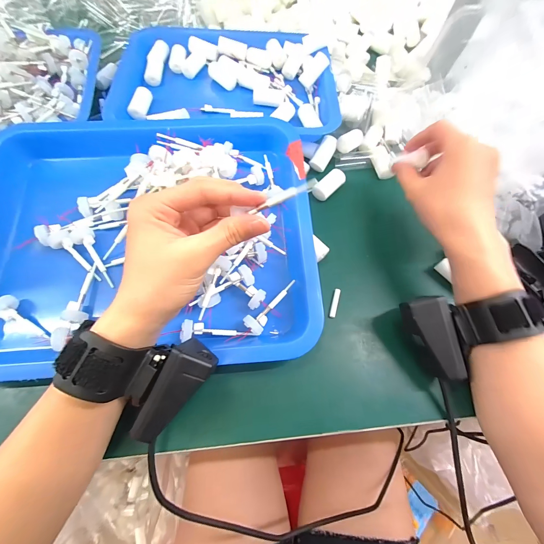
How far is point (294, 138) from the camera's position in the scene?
29.9cm

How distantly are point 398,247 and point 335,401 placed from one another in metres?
0.18

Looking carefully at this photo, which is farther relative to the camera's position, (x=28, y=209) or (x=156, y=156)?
(x=28, y=209)

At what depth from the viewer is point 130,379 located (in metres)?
0.18

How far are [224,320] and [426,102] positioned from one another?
1.271 ft

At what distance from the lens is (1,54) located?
331mm

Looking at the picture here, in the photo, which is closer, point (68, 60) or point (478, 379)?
point (478, 379)

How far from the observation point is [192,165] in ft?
0.88

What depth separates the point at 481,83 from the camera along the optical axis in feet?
1.07

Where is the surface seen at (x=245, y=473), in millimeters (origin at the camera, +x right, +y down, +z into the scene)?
(-35, 267, 355)

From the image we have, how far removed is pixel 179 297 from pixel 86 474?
143 millimetres

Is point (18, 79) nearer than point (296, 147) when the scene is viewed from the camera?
No

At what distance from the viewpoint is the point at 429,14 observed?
44.9 centimetres

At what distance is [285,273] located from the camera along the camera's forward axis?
0.28 meters

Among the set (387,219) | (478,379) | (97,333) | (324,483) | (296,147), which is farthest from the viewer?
(324,483)

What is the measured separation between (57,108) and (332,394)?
0.45m

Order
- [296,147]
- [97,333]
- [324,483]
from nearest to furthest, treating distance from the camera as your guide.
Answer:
[97,333] < [296,147] < [324,483]

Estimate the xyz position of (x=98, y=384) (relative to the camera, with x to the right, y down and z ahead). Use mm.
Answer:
(-102, 66, 158)

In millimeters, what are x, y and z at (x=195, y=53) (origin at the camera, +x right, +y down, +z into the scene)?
(-112, -320, 393)

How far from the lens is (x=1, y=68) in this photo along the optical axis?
0.32 meters

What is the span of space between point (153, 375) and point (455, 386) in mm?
254

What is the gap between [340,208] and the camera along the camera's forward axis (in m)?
0.33

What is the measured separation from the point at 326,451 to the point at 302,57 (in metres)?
0.57
